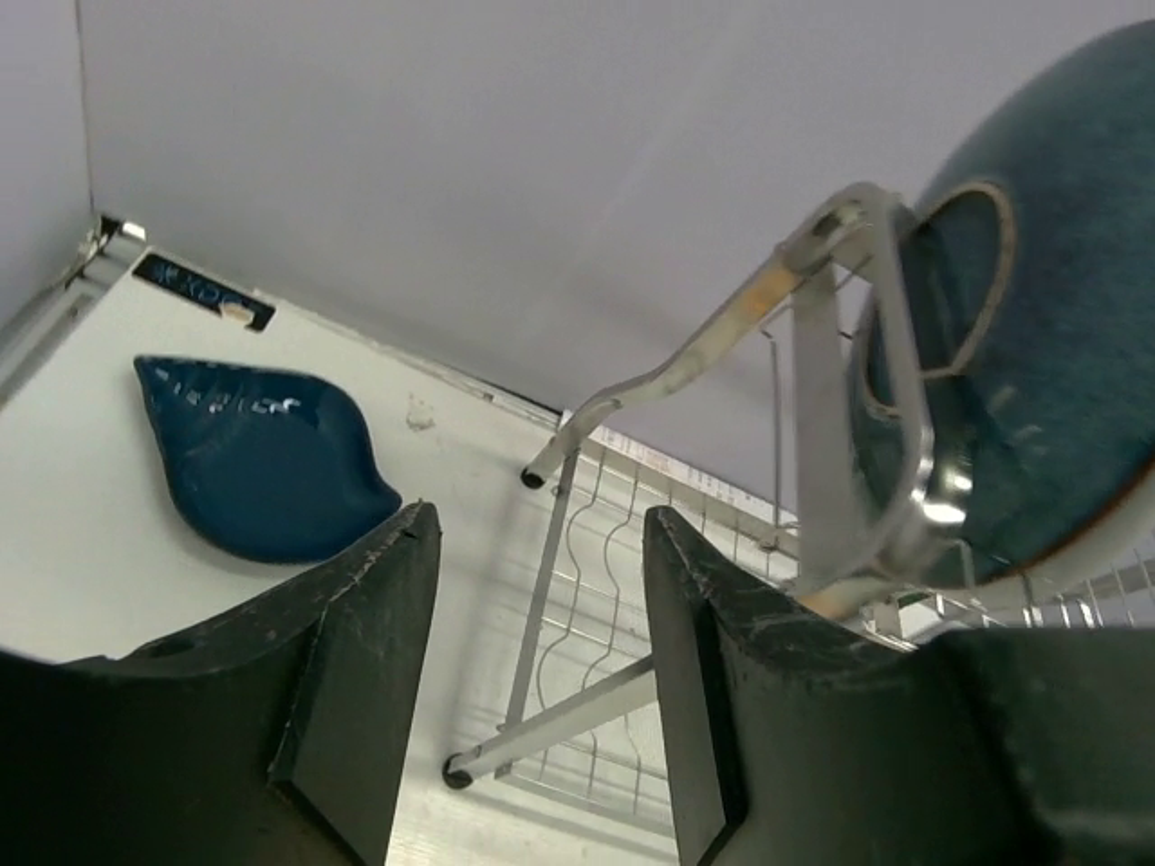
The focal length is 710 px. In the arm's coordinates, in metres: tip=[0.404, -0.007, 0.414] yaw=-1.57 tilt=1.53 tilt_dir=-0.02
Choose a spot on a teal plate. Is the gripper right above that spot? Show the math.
Teal plate: pixel (1031, 343)
Where the gripper would land: (248, 809)
Offset right in the image ≈ 0.144 m
Offset up in the image ≈ 0.079 m
Image right, in the arm's axes = (cos(yaw), sin(yaw)) = (cos(-1.57), sin(-1.57)) = (0.001, -1.000)
Image up, in the arm's axes = (-sin(yaw), cos(yaw)) = (1.000, 0.001)
Move = offset right × image right + offset up × image up = 0.144 × (0.001, -1.000) + 0.079 × (1.000, 0.001) = (0.079, -0.144) m
New position = tip + move = (0.404, -0.007) + (0.079, -0.144) = (0.483, -0.151) m
Length of the move = √(0.079² + (-0.144)²) = 0.164 m
Lined up (within 0.02 m)? 0.164 ≥ 0.02, so no
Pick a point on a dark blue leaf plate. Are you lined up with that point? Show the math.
Dark blue leaf plate: pixel (264, 453)
Where the gripper would land: (248, 809)
Offset right in the image ≈ -0.053 m (as if seen from straight overhead; perspective puts the point's pixel right of the landing spot)
Offset up in the image ≈ 0.230 m
Image right, in the arm's axes = (cos(yaw), sin(yaw)) = (cos(-1.57), sin(-1.57)) = (0.001, -1.000)
Image up, in the arm's axes = (-sin(yaw), cos(yaw)) = (1.000, 0.001)
Move = offset right × image right + offset up × image up = -0.053 × (0.001, -1.000) + 0.230 × (1.000, 0.001) = (0.230, 0.053) m
New position = tip + move = (0.404, -0.007) + (0.230, 0.053) = (0.634, 0.046) m
Length of the move = √(0.230² + 0.053²) = 0.236 m
Lined up (within 0.02 m)? 0.236 ≥ 0.02, so no
